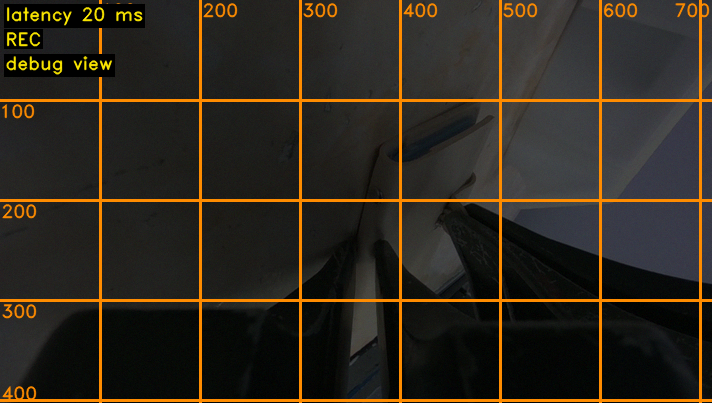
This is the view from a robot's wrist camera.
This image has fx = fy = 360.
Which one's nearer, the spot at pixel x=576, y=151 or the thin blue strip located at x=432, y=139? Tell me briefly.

The closer one is the thin blue strip located at x=432, y=139.

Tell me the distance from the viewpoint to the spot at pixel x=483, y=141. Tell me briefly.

About 6.8 inches.

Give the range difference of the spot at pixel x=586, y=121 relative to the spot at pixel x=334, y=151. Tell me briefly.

It's 4.9 inches deeper.

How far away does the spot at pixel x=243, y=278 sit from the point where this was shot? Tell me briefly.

4.2 inches.

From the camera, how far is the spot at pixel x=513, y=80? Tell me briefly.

Maybe 7.9 inches.

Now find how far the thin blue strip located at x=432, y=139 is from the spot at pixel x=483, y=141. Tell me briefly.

1.5 inches

